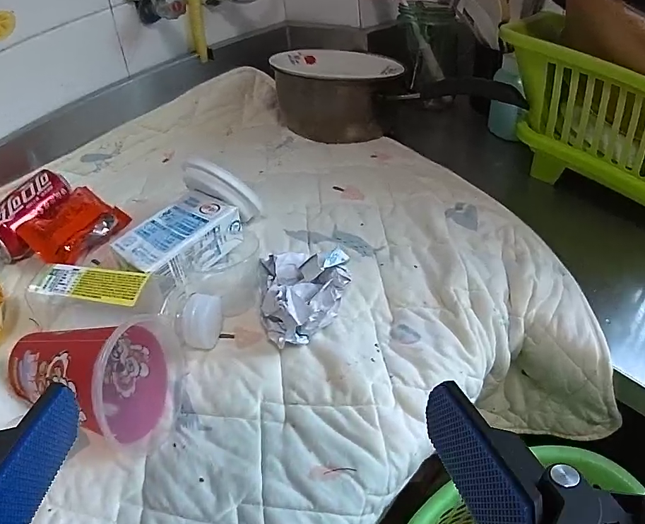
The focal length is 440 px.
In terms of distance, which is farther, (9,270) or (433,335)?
(9,270)

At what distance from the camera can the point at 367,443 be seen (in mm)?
263

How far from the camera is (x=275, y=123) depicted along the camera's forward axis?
62.2cm

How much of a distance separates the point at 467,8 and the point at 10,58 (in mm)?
658

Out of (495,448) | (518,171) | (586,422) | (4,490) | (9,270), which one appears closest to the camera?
(4,490)

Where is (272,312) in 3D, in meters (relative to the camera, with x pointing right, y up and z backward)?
(-0.034, -0.034, -0.292)

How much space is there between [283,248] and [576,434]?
36.4cm

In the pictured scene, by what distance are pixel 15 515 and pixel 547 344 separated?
372 mm

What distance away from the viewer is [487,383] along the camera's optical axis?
13.75 inches

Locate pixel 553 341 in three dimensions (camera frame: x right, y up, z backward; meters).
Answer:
(0.199, -0.065, -0.328)

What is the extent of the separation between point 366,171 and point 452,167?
4.51 inches

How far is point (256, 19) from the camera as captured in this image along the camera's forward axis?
654mm

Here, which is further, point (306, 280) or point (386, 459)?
point (306, 280)

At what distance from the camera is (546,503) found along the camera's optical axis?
0.228ft

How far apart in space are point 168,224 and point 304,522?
0.274 meters

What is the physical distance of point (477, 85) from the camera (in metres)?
0.468

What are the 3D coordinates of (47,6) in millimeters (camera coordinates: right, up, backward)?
(-326, 326, -393)

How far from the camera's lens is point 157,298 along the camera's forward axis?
31.2 cm

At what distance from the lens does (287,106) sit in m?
0.567

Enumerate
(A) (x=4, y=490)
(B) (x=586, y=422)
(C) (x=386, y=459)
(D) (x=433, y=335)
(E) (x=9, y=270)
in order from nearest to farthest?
(A) (x=4, y=490) < (C) (x=386, y=459) < (D) (x=433, y=335) < (B) (x=586, y=422) < (E) (x=9, y=270)

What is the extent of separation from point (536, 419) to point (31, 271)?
0.572 metres

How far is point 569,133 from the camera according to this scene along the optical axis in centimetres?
44.0
